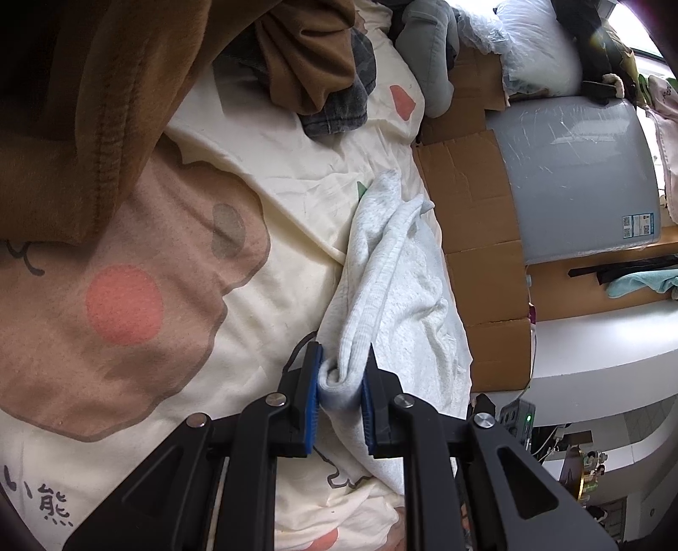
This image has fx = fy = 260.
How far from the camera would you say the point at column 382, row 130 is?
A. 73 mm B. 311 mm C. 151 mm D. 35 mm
B. 311 mm
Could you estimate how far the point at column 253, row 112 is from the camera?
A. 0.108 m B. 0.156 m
B. 0.156 m
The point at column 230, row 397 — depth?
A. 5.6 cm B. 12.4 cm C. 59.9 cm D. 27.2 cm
B. 12.4 cm
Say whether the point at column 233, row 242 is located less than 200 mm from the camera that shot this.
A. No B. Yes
B. Yes
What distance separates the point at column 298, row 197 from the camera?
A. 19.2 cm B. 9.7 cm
A. 19.2 cm
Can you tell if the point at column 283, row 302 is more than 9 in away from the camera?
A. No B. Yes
A. No
